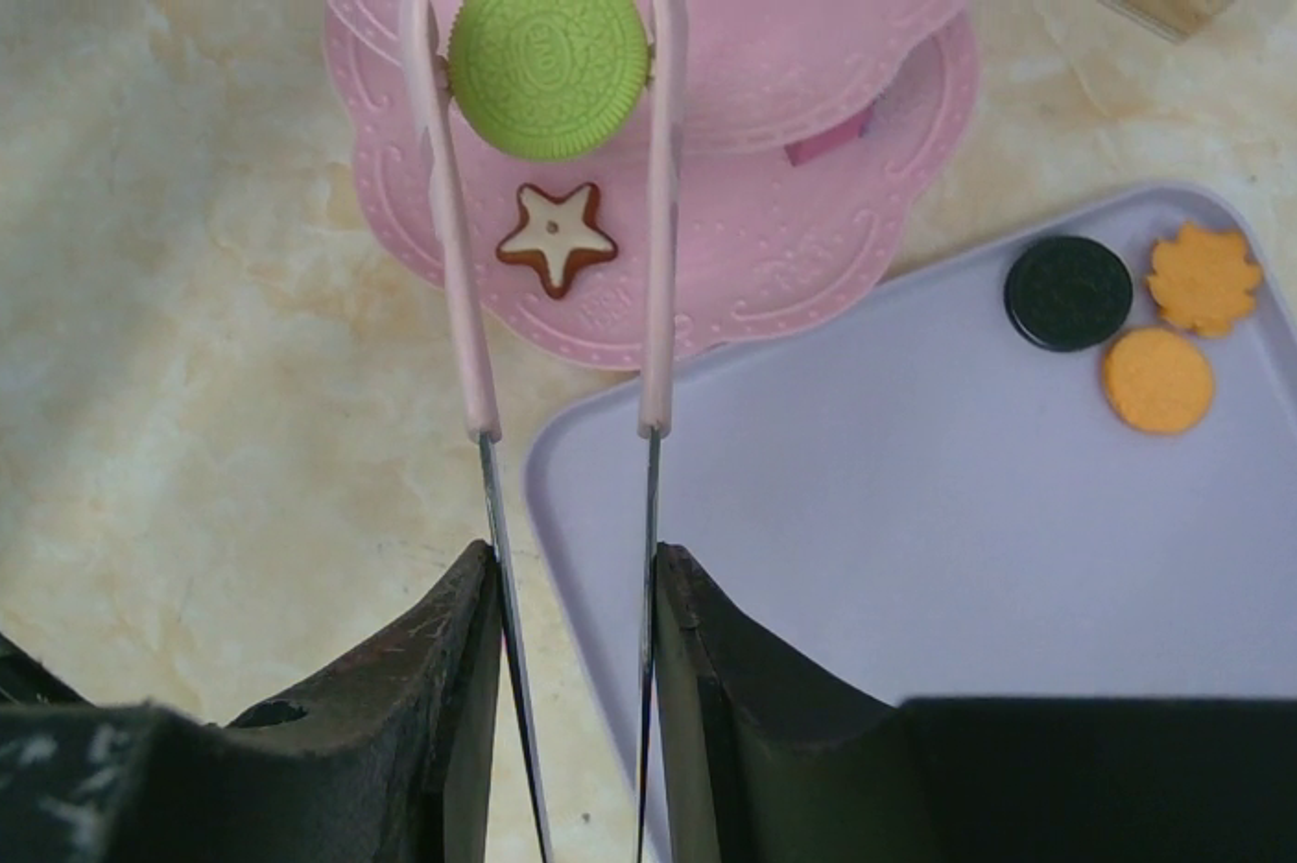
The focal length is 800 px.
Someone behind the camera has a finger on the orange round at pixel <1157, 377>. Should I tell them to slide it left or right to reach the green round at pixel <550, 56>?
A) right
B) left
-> B
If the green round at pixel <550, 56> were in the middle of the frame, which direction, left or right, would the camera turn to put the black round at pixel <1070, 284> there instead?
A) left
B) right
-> B
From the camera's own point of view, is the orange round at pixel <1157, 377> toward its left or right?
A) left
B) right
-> B
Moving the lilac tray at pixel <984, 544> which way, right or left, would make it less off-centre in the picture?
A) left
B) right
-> A
